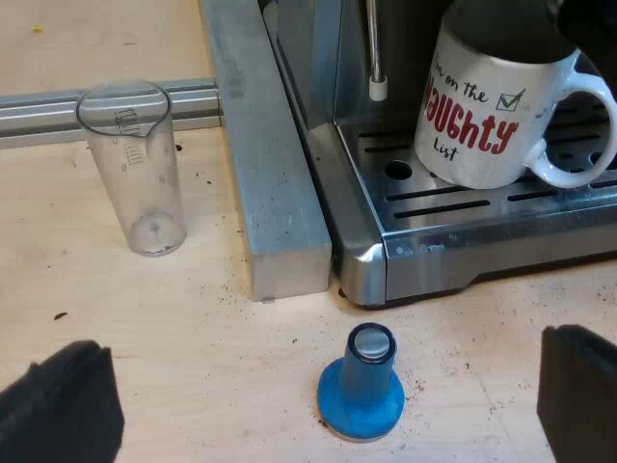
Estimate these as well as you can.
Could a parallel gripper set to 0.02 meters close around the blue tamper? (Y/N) N
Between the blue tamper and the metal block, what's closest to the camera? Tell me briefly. Pretty sure it's the blue tamper.
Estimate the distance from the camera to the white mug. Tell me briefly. The depth is 0.342 meters.
